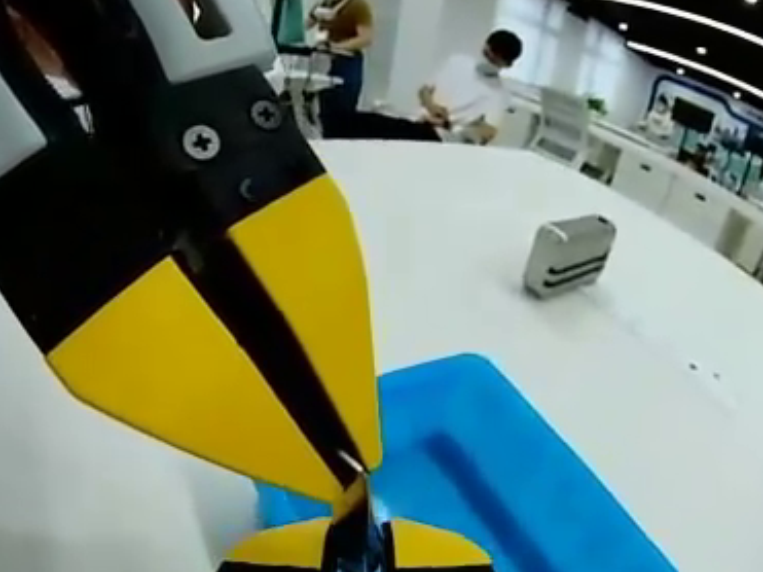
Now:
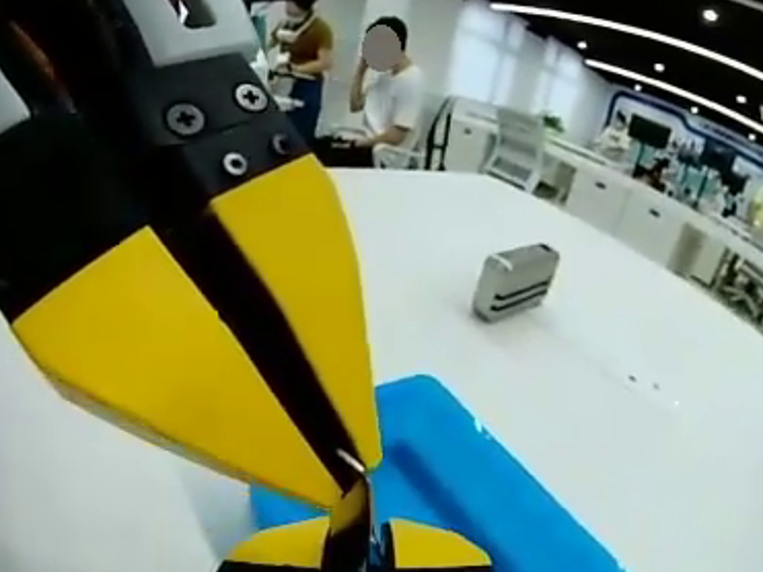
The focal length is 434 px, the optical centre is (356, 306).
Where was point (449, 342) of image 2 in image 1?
[500, 319]
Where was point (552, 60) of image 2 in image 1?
[593, 41]
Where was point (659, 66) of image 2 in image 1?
[701, 50]
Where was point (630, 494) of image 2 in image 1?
[690, 494]
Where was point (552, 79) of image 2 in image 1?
[594, 60]
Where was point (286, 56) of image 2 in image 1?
[325, 34]
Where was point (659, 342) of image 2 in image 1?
[714, 327]
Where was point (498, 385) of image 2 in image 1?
[551, 367]
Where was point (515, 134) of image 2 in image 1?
[558, 115]
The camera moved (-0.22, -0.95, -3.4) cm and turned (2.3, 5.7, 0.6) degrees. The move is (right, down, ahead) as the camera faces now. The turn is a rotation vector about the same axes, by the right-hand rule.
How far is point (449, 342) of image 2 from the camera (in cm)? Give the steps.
Same point in image 1: (500, 319)
Lens distortion: small
Corrected for the turn = (500, 319) rotated by (-2.3, -5.7, -0.6) degrees = (454, 335)
Parallax in y = 335 - 342 = -7 px, too small to triangulate
Depth by eye ≈ 38.8 cm
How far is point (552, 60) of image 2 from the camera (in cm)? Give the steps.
Same point in image 1: (593, 41)
Lens distortion: too large to triangulate
Depth by eye ≈ 503.8 cm
